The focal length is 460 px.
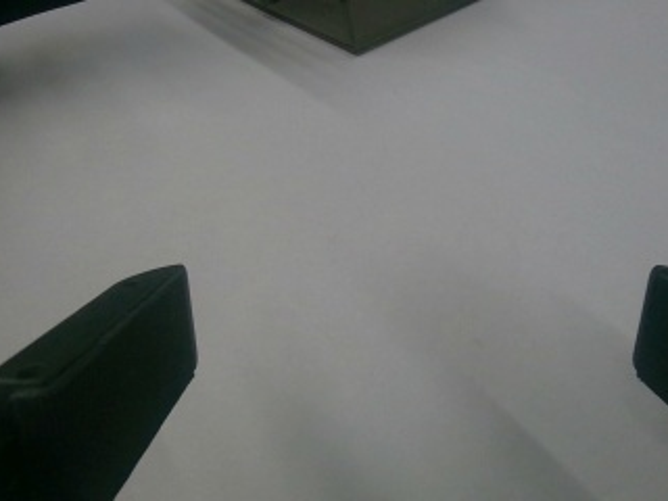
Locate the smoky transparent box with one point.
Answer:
[362,24]

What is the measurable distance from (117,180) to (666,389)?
0.792ft

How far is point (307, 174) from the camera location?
213 mm

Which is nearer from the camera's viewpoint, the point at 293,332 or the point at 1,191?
the point at 293,332

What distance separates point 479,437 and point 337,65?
23.9cm

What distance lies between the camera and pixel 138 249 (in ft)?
0.649

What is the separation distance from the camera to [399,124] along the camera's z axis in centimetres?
22.9

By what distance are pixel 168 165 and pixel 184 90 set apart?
8.2 cm

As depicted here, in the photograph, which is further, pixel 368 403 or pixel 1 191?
pixel 1 191

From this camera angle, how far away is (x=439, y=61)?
0.269m

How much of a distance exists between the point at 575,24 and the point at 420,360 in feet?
0.839

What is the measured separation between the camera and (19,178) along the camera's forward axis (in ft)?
0.842

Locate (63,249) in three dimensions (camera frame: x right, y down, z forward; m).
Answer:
(-0.118, 0.000, 0.207)

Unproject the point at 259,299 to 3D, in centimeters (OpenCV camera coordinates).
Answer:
(-2.6, 1.8, 16.6)

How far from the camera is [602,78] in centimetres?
22.6

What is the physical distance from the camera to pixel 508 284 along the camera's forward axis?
15.0cm

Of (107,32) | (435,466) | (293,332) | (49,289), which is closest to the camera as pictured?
(435,466)

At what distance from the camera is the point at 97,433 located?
6.3 cm
